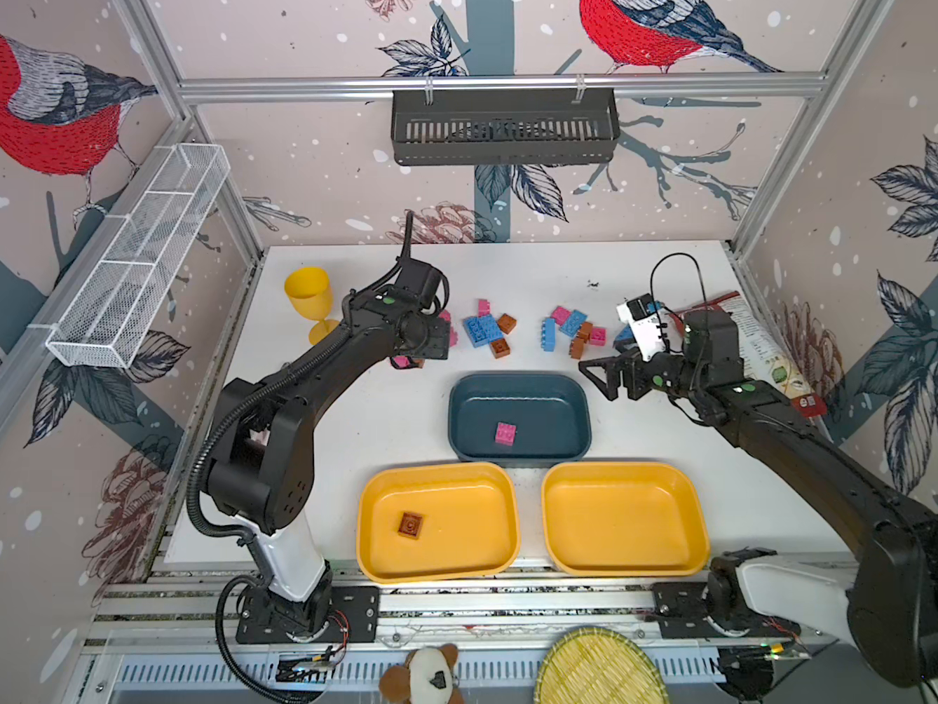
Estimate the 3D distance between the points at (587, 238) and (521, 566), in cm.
77.3
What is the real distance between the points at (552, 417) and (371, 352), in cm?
46.1
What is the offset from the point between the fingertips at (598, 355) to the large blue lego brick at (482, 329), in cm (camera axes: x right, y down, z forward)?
-18.7, -2.6, 22.8
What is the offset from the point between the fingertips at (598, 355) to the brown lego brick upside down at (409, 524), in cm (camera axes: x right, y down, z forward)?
-30.8, 26.5, -3.2
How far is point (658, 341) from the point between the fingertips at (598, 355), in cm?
12.0
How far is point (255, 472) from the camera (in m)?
0.485
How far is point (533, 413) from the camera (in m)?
0.960
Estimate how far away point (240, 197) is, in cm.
117.5
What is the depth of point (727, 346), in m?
0.655
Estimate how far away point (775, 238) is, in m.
1.194
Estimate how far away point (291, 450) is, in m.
0.470
